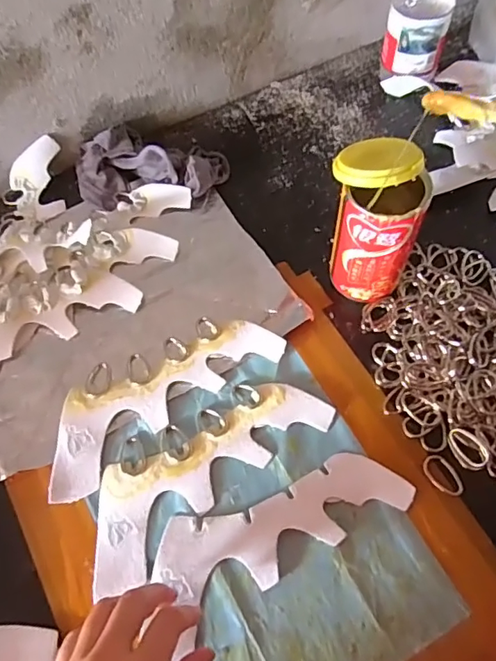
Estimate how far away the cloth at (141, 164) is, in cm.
53.9
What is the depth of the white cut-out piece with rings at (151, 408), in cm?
43.7
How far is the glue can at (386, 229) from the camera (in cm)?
43.2
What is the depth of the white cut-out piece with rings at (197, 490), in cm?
40.6
